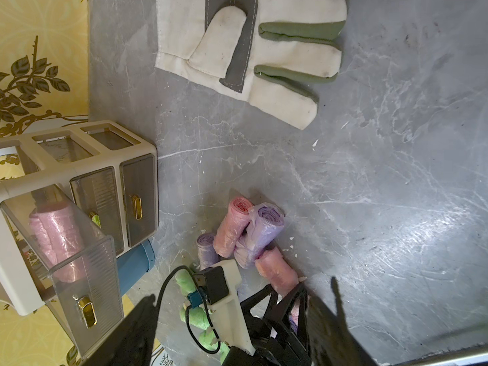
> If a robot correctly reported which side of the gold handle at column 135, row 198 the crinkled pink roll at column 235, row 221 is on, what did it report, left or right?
right
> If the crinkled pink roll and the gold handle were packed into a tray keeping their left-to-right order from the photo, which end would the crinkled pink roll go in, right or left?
right
